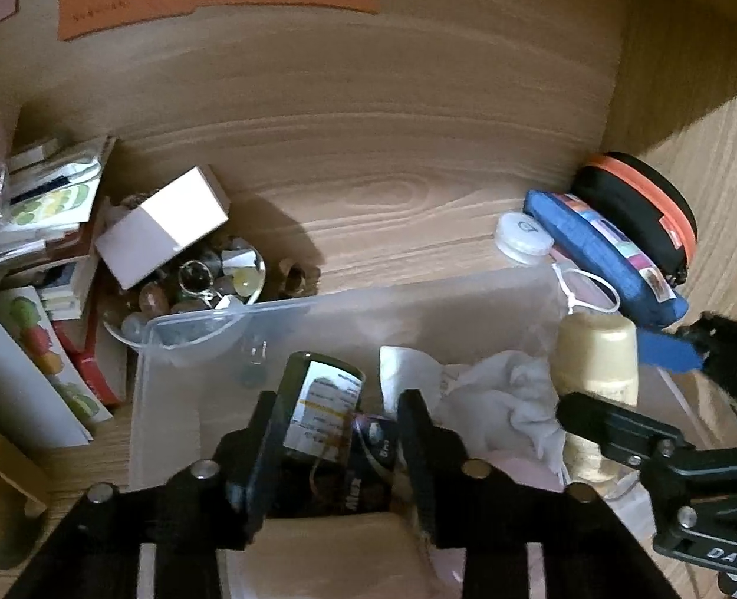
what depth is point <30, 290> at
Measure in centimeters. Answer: 10.9 centimeters
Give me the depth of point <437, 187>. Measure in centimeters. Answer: 30.9 centimeters
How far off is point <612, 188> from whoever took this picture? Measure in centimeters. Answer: 29.7 centimeters
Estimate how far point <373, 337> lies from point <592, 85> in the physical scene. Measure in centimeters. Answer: 36.9 centimeters
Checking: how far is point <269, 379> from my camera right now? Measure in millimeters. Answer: 201 millimeters
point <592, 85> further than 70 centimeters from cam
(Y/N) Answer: N
